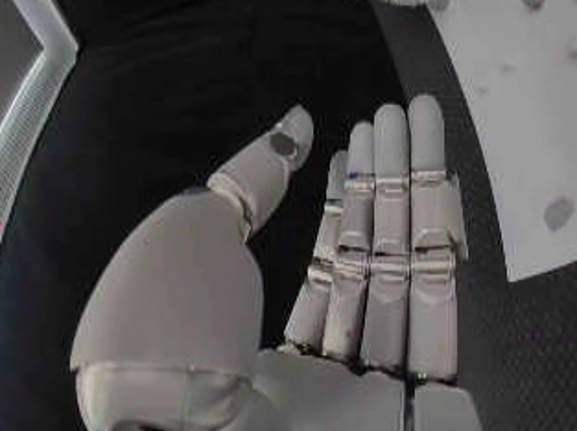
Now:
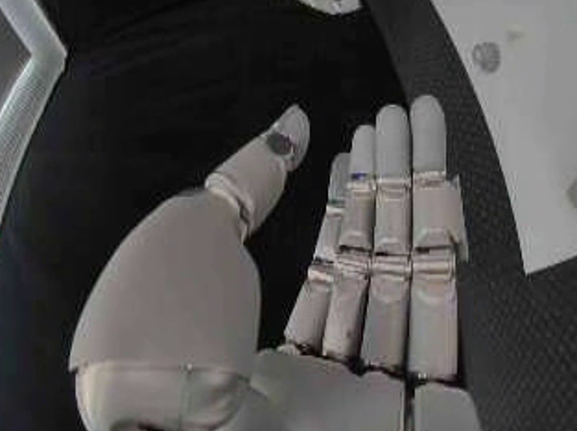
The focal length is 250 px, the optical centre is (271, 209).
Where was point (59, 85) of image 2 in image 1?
[70, 79]
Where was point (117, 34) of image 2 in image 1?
[127, 30]
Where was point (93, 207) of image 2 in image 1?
[101, 201]
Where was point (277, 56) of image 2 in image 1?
[285, 60]
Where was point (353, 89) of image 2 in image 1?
[358, 95]
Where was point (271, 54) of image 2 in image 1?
[279, 58]
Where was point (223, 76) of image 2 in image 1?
[232, 78]
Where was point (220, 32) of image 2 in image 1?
[229, 33]
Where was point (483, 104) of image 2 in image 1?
[476, 124]
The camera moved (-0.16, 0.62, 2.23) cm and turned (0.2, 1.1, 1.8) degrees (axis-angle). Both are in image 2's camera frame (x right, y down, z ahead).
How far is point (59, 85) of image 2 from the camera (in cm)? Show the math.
Same point in image 1: (70, 79)
Lens distortion: too large to triangulate
Depth by eye ~ 129.1 cm
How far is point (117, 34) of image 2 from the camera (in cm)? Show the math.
Same point in image 1: (127, 30)
Lens distortion: too large to triangulate
Depth by eye ~ 131.6 cm
